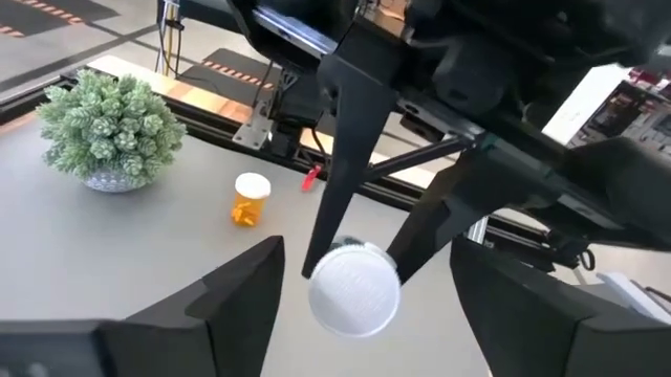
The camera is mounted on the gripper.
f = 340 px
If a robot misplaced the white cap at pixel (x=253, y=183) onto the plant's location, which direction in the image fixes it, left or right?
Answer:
right
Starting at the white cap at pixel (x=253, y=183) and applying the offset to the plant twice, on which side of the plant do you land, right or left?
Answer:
left
